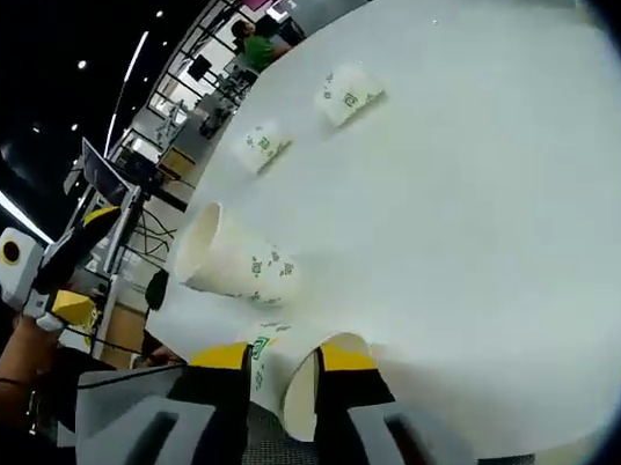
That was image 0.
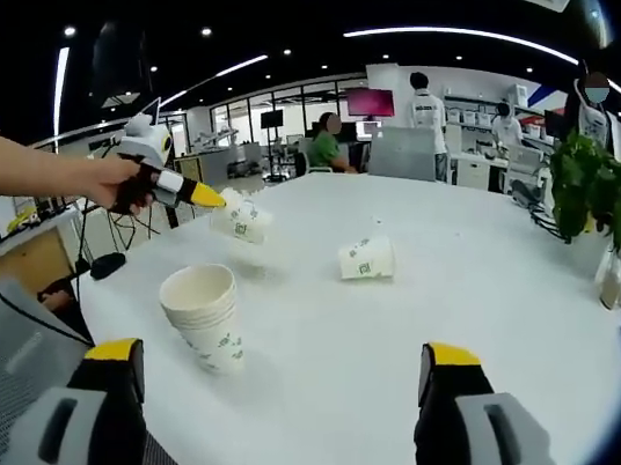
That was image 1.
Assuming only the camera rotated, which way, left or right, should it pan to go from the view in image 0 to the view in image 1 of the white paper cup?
Left
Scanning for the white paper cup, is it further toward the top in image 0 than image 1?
Yes
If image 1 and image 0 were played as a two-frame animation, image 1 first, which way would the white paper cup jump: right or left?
Left
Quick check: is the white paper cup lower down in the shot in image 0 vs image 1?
No
